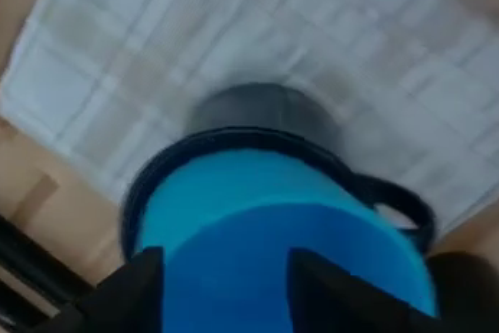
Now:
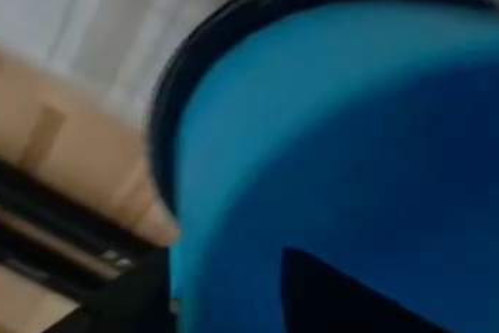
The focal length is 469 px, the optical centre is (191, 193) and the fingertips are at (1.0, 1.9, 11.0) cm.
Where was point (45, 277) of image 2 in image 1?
[10, 322]
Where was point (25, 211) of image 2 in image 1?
[6, 259]
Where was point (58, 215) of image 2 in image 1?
[34, 267]
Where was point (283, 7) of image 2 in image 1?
[233, 143]
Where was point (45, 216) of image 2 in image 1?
[23, 266]
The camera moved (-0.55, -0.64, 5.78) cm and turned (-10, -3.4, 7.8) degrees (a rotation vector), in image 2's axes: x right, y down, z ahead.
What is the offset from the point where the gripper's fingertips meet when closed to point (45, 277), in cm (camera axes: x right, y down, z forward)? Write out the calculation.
In image 1: (10, 322)
Lens distortion: small
Without the rotation = (10, 322) rotated by (10, 3.4, -7.8) degrees = (60, 256)
Parallax in y = 256 - 277 = -21 px
Pixels from centre = 256 - 193 = 63 px
Depth = (focal length * move down - pixels from centre * move ahead) / parallax = (469 * (-0.64) - 63 * 5.78) / (-21) = (-300.16 - 364.14) / (-21) = -664.3 / (-21) = 31.6 cm
Right of the camera = (x - centre x) * depth / focal length = (45 - 191) * 31.6 / 469 = -9.8 cm
Down from the camera = (y - centre y) * depth / focal length = (277 - 193) * 31.6 / 469 = 5.7 cm
From the fingertips = (right, down, depth) - fingertips = (-9.8, 5.7, 31.6) - (1.0, 1.9, 11.0) = (-10.8, 3.8, 20.6) cm
Between the fingers? no
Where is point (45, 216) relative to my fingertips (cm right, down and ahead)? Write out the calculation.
In image 1: (23, 266)
Lens distortion: small, but the point shifts too little to triangulate reliably
Depth ≈ 29.2 cm
Right of the camera = (x - centre x) * depth / focal length = (45 - 191) * 29.2 / 469 = -9.1 cm
Down from the camera = (y - centre y) * depth / focal length = (216 - 193) * 29.2 / 469 = 1.4 cm
From the fingertips = (right, down, depth) - fingertips = (-9.1, 1.4, 29.2) - (1.0, 1.9, 11.0) = (-10.1, -0.5, 18.2) cm
Between the fingers? no
